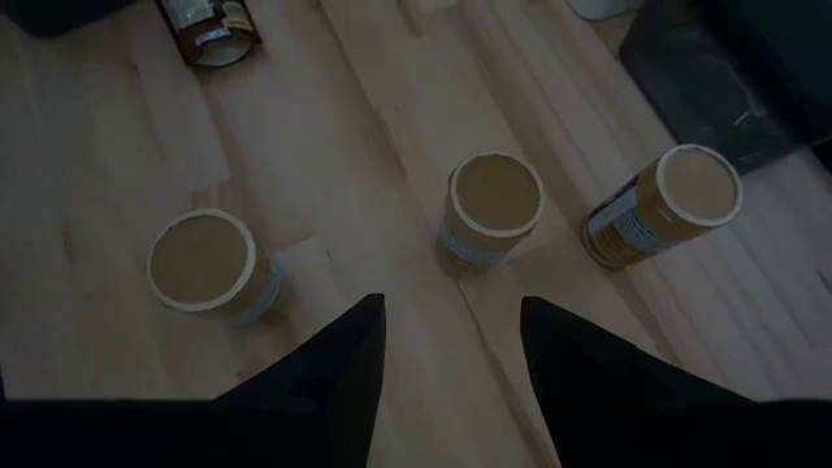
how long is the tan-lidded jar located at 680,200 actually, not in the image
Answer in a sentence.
That's around 11.6 centimeters.
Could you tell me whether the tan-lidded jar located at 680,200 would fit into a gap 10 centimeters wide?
Yes
